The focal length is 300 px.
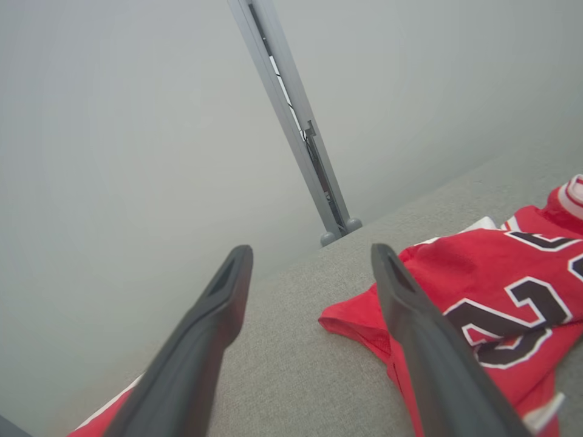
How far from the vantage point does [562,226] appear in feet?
0.720

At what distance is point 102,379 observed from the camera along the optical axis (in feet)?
1.317

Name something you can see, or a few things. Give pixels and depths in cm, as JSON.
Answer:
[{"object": "garment", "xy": [511, 285], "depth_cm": 17.5}]

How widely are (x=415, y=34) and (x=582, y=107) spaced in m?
0.558

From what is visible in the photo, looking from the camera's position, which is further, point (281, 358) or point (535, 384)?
point (281, 358)

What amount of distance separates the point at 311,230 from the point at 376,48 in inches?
16.35

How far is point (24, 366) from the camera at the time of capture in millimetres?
685

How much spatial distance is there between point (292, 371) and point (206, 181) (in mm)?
464

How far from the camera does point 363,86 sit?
63.0cm

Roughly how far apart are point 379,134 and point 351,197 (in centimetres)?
15.8

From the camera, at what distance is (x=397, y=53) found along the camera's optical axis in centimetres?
61.6

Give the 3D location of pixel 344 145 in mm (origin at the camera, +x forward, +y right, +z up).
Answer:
(668, 119, 164)

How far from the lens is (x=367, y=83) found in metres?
0.628

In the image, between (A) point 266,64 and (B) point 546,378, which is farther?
(A) point 266,64

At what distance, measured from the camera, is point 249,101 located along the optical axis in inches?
23.42

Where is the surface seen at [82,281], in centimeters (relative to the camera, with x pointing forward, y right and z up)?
(64.7, -44.1, -13.5)

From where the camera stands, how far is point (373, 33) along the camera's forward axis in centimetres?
59.7

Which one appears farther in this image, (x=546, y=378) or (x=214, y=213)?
(x=214, y=213)
